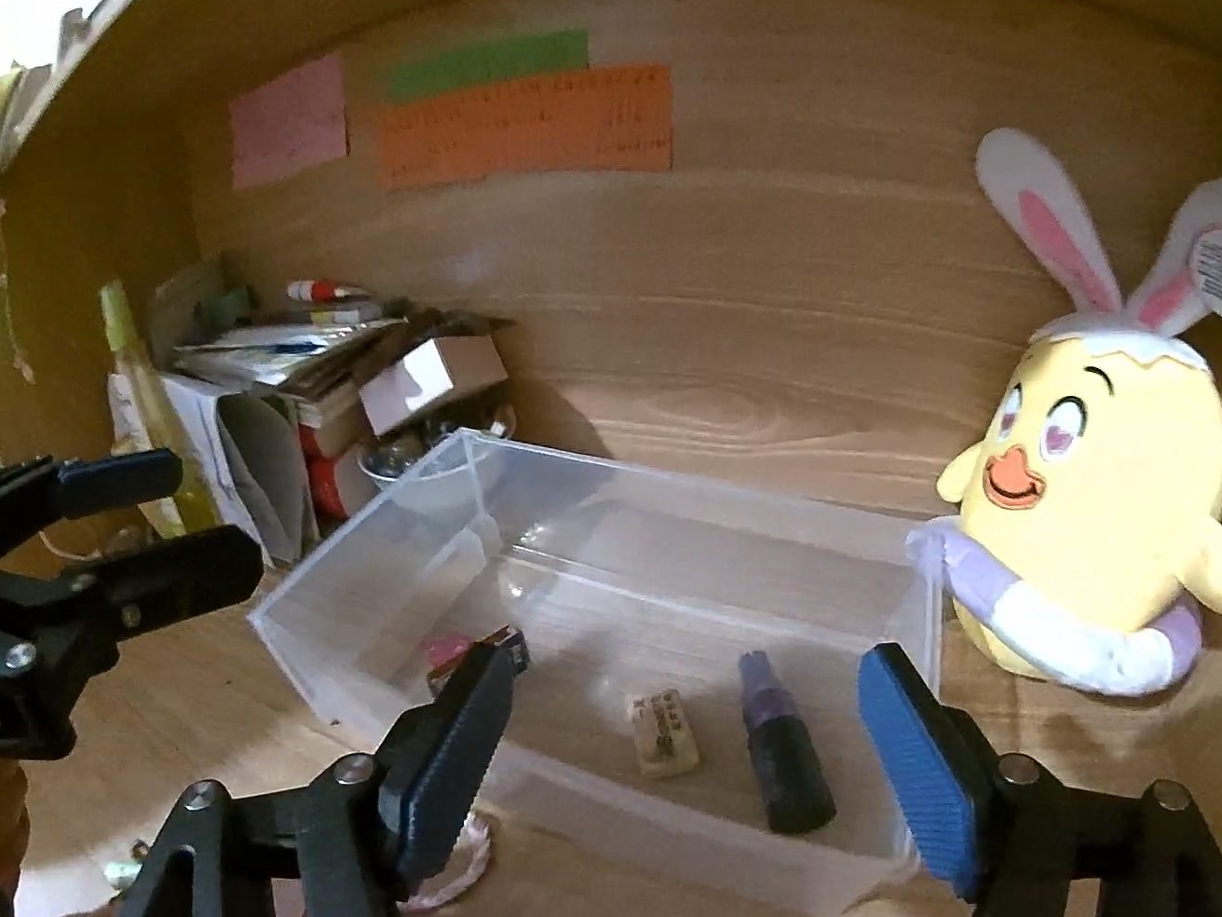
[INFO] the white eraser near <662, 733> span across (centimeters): 2.4
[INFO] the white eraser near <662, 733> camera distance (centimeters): 22.7
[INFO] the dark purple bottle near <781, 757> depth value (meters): 0.203
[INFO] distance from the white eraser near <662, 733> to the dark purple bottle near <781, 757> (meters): 0.052
